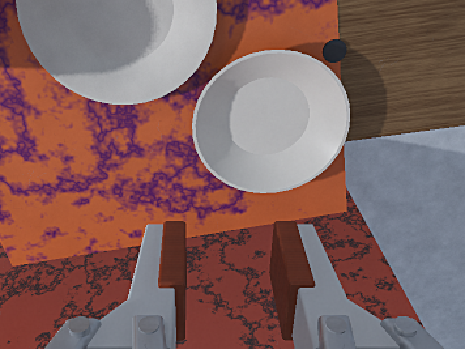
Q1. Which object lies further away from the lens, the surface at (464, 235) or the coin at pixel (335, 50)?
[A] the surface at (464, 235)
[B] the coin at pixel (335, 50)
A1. A

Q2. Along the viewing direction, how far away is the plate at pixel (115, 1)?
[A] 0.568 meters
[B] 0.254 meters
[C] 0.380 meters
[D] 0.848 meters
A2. C

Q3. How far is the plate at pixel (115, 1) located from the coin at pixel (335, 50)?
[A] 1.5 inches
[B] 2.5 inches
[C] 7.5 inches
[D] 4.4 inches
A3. C

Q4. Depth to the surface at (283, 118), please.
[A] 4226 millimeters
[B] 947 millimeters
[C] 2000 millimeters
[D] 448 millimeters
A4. D

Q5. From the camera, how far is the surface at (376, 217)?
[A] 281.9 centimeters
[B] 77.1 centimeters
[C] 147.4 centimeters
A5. C

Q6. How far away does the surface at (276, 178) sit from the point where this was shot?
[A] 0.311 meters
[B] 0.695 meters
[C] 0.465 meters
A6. C

